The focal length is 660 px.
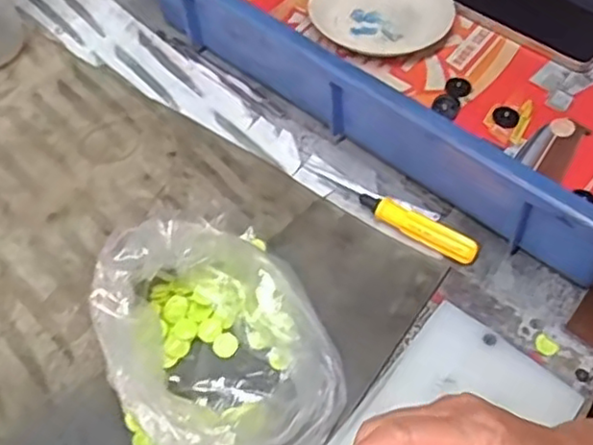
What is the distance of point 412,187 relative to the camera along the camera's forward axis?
17.44 inches

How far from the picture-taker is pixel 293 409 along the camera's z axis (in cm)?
33.9

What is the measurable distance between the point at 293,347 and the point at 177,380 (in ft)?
0.21

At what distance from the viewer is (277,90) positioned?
502mm

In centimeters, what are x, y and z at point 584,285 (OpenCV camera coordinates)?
(17.5, 3.9, 38.5)

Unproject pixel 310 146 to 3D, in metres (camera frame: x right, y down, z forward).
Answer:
(0.011, -0.054, 0.472)

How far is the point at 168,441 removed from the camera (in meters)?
0.32

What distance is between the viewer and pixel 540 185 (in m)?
0.34

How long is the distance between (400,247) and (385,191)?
0.05m

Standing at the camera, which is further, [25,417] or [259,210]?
[259,210]

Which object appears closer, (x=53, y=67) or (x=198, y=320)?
(x=198, y=320)

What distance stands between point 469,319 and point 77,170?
275 millimetres

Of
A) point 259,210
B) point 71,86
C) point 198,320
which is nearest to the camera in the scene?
point 198,320

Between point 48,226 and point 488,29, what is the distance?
0.36 meters

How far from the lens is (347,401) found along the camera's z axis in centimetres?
35.6

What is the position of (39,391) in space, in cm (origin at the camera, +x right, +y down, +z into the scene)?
(-13.1, 8.7, 37.5)

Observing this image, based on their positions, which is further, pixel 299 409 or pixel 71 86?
pixel 71 86

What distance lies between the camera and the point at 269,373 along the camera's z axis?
0.37 m

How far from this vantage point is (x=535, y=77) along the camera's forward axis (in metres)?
0.50

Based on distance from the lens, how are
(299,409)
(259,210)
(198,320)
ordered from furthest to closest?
(259,210)
(198,320)
(299,409)

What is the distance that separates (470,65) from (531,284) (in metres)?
0.20

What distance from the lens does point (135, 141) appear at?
1.565 ft

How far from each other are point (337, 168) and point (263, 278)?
110 mm
